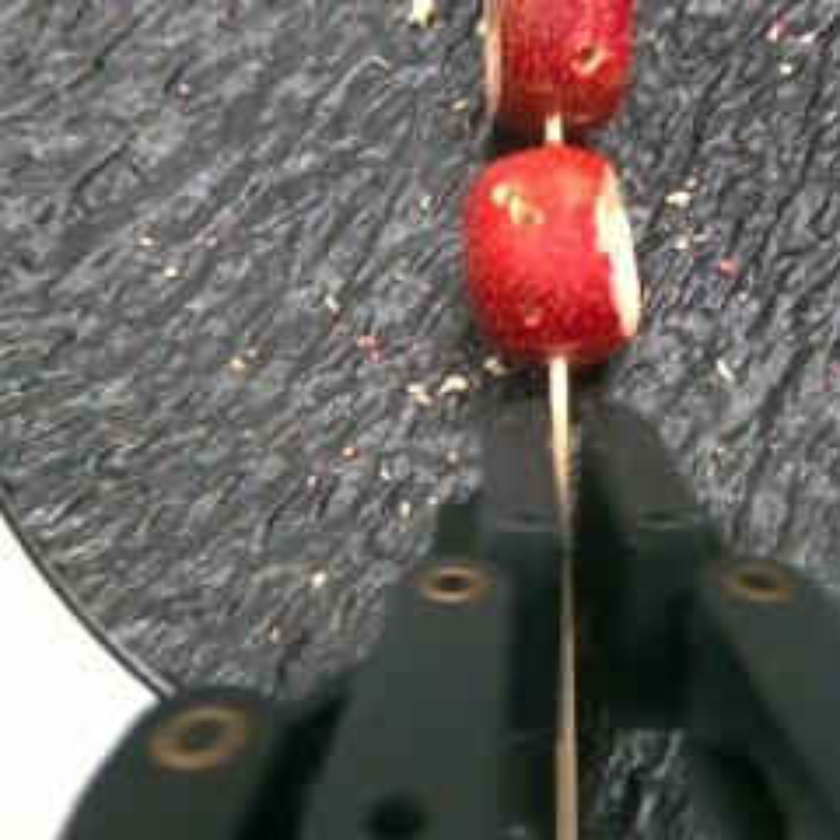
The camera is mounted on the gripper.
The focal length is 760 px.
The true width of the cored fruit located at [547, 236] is 0.8 inches.
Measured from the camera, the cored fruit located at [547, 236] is 3.7 inches away.
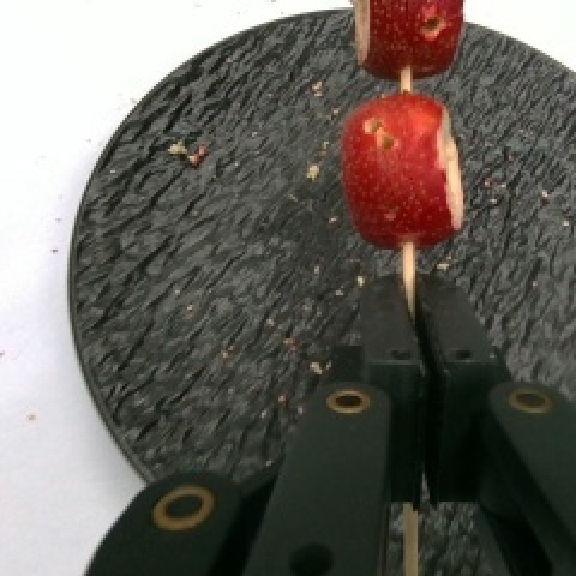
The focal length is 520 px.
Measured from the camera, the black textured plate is 6.8 inches away.
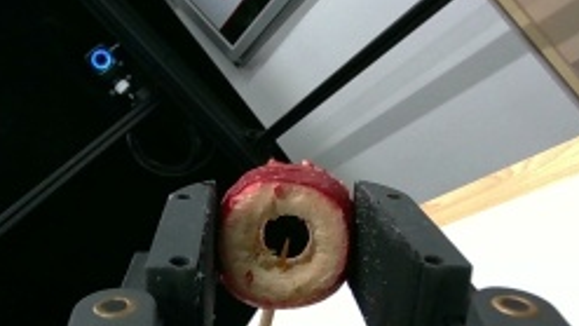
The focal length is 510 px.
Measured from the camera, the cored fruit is 4.0 inches away.
